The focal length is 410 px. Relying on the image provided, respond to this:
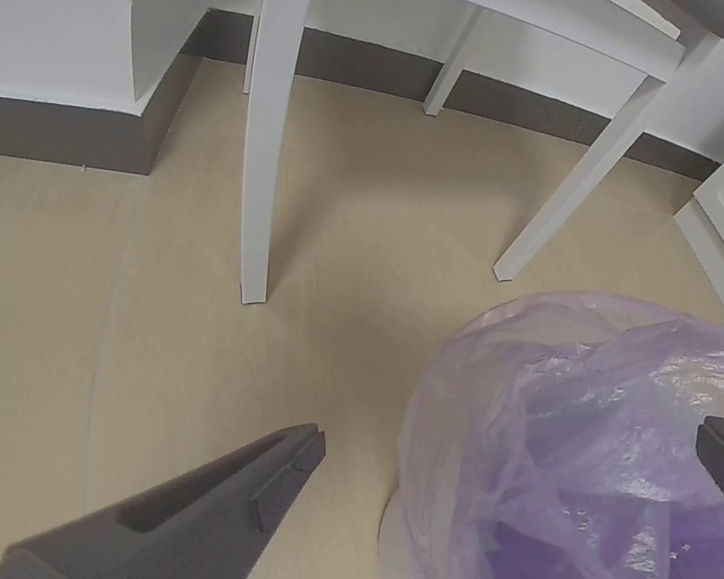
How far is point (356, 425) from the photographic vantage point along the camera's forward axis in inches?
16.48

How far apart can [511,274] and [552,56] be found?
0.469 m

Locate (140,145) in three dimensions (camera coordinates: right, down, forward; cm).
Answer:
(-27.2, -15.8, 46.6)

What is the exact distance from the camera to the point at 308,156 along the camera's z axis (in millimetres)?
593

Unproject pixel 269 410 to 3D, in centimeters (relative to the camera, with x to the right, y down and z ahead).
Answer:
(-9.2, 11.7, 40.9)

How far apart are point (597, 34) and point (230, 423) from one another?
456mm

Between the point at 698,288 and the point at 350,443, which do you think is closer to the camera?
the point at 350,443

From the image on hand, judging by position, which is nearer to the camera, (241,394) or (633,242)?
(241,394)

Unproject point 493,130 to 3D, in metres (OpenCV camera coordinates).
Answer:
(0.256, -0.326, 0.762)

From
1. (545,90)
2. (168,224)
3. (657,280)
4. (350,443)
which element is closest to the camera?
(350,443)

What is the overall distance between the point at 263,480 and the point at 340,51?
716mm

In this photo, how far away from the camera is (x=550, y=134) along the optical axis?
2.692 feet

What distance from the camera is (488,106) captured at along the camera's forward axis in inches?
29.53

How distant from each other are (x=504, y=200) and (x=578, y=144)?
38.5 centimetres

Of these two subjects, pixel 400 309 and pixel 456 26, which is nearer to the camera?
pixel 400 309

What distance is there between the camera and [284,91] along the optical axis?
0.242m

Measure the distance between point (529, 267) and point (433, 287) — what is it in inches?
6.90

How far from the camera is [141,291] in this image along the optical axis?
1.433 feet

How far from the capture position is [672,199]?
84.5cm

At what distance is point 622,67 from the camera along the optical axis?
0.656 metres

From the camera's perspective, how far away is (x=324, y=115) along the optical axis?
649mm

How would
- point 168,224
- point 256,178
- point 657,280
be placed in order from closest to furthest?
point 256,178
point 168,224
point 657,280

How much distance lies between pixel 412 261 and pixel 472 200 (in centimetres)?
17.6
